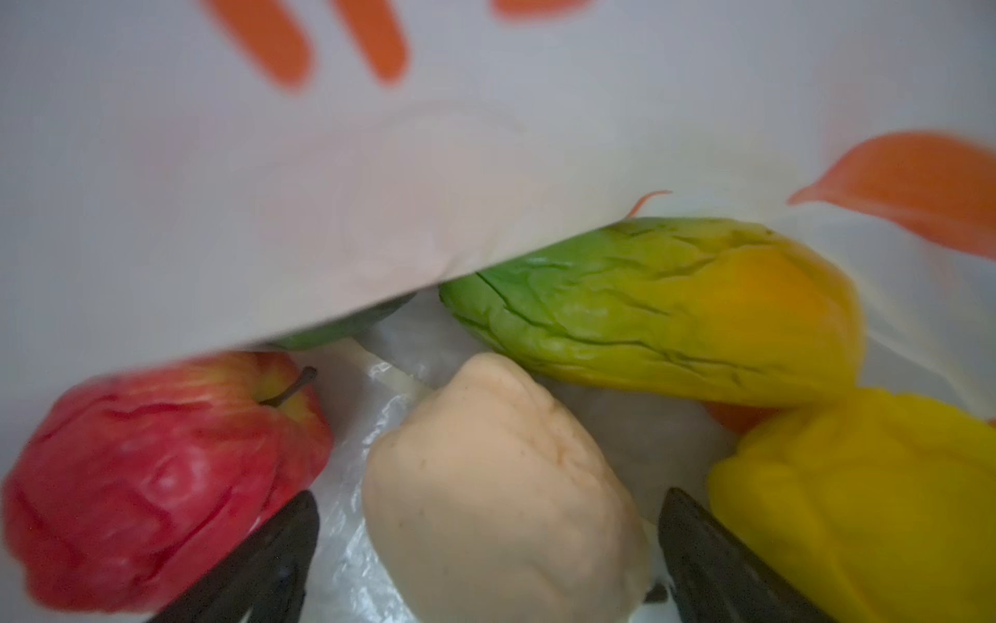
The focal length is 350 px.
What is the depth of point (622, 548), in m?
0.09
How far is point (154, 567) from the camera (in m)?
0.09
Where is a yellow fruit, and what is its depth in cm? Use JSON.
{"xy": [856, 487], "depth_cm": 7.8}
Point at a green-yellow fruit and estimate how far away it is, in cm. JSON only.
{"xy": [690, 308], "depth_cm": 8.9}
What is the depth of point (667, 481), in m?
0.12
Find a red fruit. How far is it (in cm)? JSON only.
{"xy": [161, 463], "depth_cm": 8.9}
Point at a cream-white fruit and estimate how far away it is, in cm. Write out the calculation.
Position in the image: (499, 509)
Edge pixels: (398, 590), (601, 453)
Size in pixels = √((601 - 398)² + (590 - 453)²) = 245 px
Physical size ≈ 6.2 cm
Distance = focal length · physical size / size in pixels = 350 · 6.2 / 245 = 8.9 cm
